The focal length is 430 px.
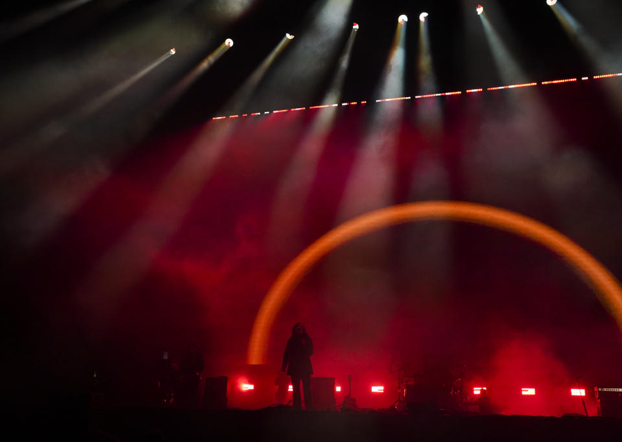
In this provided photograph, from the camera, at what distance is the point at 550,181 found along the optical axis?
960cm

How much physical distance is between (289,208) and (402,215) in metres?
2.79

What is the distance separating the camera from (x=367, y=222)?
10641 millimetres

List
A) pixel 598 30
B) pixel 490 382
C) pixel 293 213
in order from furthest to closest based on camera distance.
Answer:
pixel 293 213
pixel 490 382
pixel 598 30

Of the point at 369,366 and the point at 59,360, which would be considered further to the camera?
the point at 369,366

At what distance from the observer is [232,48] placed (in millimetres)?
8281

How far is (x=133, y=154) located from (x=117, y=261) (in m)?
2.42

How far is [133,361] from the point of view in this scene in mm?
9336

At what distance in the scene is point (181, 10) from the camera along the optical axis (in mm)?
7230

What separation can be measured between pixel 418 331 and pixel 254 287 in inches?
160

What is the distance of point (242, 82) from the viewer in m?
9.29

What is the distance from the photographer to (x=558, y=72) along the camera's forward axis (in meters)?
8.12

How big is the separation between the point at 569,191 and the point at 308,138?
236 inches

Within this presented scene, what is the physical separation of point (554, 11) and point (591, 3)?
641 mm

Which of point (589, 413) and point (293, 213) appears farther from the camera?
point (293, 213)

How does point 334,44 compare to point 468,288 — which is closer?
point 334,44

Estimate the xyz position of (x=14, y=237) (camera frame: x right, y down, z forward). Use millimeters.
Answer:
(-5333, 303, 7824)

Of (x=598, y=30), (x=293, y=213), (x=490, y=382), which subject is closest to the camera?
(x=598, y=30)

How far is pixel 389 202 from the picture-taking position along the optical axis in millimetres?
10453

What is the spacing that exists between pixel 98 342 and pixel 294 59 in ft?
22.8

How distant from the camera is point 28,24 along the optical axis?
6.75 m

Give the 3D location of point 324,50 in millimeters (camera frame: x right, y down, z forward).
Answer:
(254, -3269, 8312)

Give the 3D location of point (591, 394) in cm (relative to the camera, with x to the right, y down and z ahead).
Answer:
(530, 328, 821)
